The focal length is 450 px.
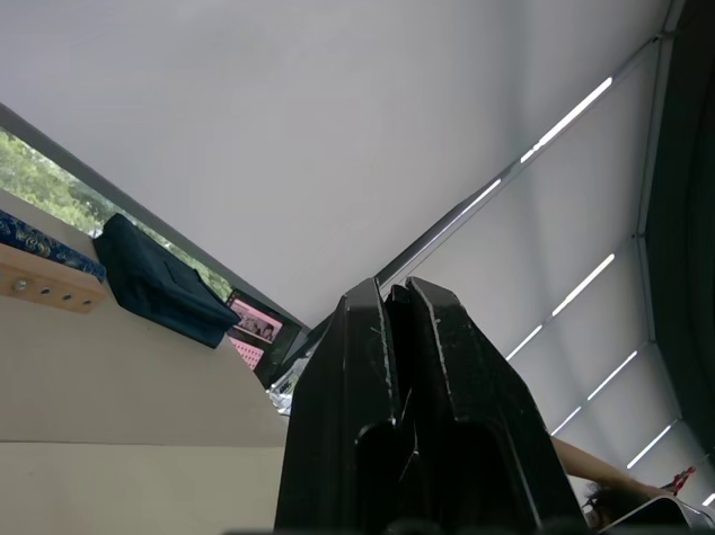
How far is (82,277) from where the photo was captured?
17.87 inches

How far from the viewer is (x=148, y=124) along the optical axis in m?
0.687

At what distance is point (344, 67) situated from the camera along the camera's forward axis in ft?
2.718

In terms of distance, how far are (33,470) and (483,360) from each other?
1.118 ft

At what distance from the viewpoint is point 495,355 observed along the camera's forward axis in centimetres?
6.7

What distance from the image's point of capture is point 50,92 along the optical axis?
1.889 ft

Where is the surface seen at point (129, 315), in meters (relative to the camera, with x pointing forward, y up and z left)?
(0.583, -0.063, 0.300)

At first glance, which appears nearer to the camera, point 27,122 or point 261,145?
point 27,122

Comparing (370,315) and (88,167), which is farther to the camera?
(88,167)

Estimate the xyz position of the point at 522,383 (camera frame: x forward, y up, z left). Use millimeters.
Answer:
(64, -17, -24)

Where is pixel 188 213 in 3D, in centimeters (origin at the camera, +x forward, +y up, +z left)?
(82.8, 10.2, 31.4)

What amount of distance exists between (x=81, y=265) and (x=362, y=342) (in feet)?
1.579

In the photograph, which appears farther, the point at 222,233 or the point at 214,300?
the point at 222,233

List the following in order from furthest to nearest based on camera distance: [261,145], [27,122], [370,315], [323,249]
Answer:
[323,249] → [261,145] → [27,122] → [370,315]

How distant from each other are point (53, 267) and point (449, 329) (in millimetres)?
469

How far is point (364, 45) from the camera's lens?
0.826 m

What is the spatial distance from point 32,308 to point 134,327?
145 millimetres

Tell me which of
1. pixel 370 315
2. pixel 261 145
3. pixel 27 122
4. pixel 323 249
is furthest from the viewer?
pixel 323 249

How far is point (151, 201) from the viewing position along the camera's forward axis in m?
0.768

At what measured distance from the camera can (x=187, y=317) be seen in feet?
2.119

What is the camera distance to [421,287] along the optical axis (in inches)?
3.30

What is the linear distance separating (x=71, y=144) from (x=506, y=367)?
73.6cm

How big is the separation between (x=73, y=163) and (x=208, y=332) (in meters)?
0.310
